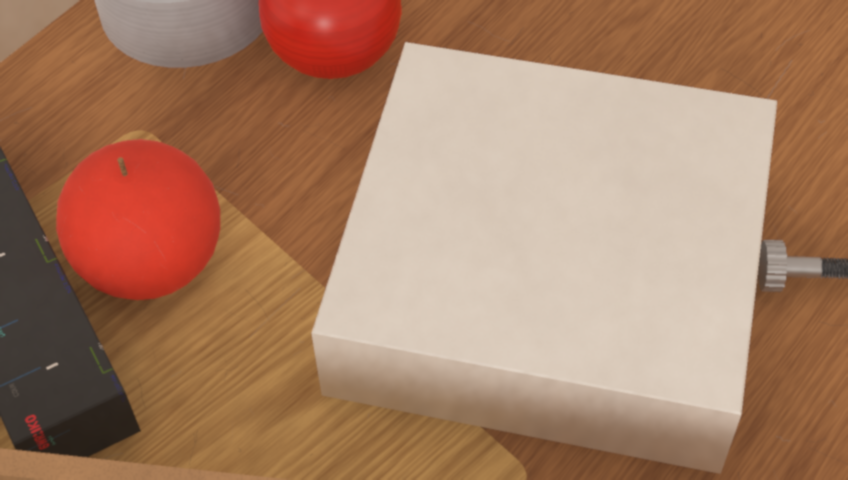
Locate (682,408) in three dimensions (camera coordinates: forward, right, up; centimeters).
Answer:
(56.5, 10.4, -6.8)

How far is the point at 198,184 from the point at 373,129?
0.394 ft

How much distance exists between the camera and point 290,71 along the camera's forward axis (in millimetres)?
741

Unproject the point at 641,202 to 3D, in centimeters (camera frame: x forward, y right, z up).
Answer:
(61.9, 9.6, 1.6)

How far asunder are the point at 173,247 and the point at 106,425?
82 mm

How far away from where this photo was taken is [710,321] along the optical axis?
58.3 centimetres

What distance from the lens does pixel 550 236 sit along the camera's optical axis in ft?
1.999

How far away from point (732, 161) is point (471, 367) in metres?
0.157

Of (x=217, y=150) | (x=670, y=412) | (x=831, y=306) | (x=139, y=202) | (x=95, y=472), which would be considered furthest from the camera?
(x=217, y=150)

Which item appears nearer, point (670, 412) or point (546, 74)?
point (670, 412)

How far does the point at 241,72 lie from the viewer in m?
0.742

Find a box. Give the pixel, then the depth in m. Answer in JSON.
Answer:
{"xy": [553, 256], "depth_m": 0.603}

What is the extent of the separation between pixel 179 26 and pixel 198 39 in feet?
0.046

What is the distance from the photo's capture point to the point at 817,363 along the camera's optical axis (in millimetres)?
634

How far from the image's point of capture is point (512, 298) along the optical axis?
1.940 feet

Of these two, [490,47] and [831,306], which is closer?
[831,306]

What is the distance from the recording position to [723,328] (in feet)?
1.905

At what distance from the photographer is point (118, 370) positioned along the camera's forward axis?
0.638m
